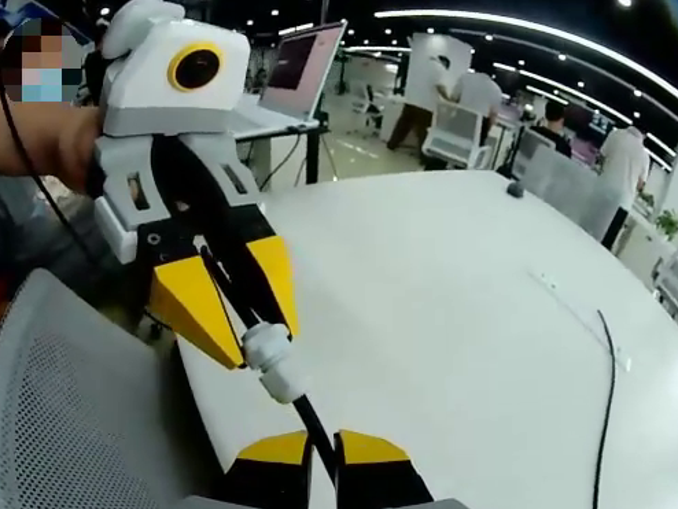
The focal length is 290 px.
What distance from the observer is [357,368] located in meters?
0.29

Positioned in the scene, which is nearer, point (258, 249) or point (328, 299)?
point (258, 249)

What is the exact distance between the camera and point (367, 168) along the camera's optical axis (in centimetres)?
308.3

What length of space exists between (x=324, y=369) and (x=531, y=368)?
0.28 meters

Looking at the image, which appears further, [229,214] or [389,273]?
[389,273]

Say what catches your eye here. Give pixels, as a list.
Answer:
- thin black cable (308, 424)

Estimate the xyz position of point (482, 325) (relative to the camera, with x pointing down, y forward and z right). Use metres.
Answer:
(0.093, 0.360, 0.201)

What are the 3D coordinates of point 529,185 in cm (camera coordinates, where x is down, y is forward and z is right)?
(-31.1, 101.0, 80.0)

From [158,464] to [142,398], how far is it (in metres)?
0.07

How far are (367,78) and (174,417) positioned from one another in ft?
18.45

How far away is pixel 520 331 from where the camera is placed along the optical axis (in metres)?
0.36

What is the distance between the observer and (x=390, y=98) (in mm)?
3706

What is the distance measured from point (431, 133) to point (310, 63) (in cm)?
217.1

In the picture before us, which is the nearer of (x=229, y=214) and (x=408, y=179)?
(x=229, y=214)

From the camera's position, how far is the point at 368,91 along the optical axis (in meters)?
4.21

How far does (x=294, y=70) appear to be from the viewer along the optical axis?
58.9 centimetres

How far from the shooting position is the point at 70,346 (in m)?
0.15

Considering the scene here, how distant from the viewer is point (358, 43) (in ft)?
15.09
